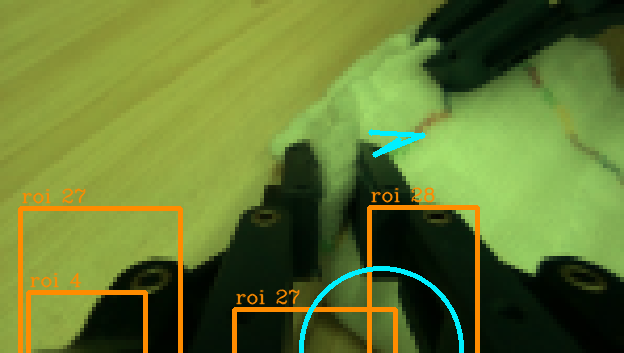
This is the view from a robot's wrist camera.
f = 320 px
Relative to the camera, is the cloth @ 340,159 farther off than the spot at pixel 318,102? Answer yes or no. No.
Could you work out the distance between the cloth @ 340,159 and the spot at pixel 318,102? Around 3.3 centimeters, point to point.
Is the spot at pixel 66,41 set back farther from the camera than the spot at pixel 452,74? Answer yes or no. Yes.
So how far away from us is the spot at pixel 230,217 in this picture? About 10.9 centimeters.
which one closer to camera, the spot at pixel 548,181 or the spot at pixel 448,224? The spot at pixel 448,224, I think.
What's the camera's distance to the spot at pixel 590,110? I'd say 12.7 centimeters.
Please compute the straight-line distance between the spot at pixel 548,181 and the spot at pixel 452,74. That's roughly 5.1 centimeters.
